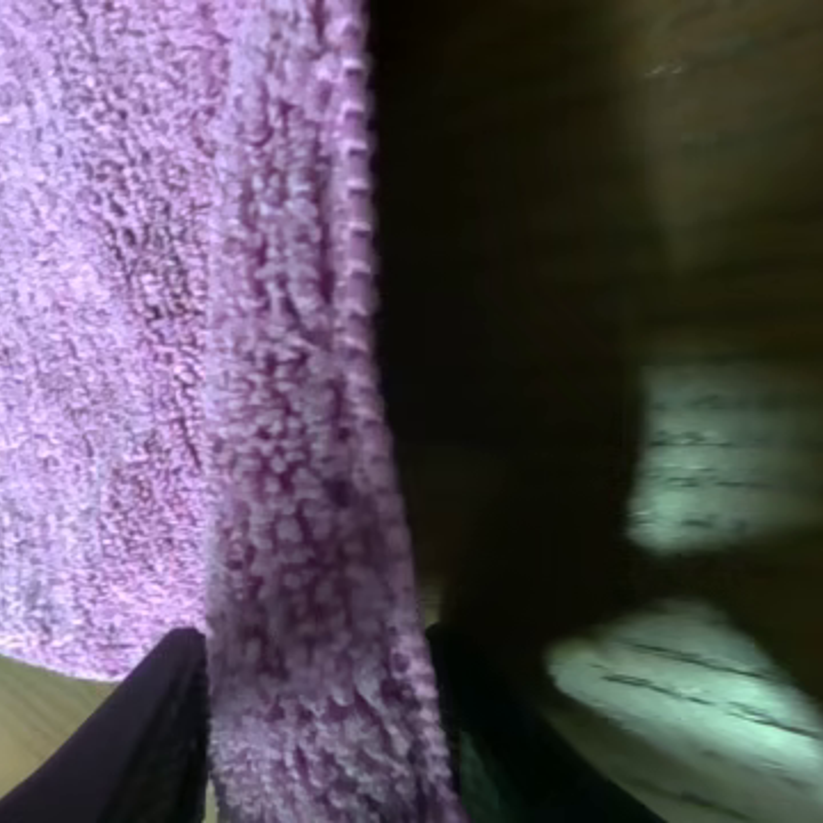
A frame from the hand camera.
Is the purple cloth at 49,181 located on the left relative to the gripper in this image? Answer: yep
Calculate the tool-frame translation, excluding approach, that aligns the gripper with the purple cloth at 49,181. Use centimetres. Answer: 4.2 to the left and 5.5 up
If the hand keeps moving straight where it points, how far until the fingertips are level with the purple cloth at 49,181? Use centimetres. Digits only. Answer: 5.1
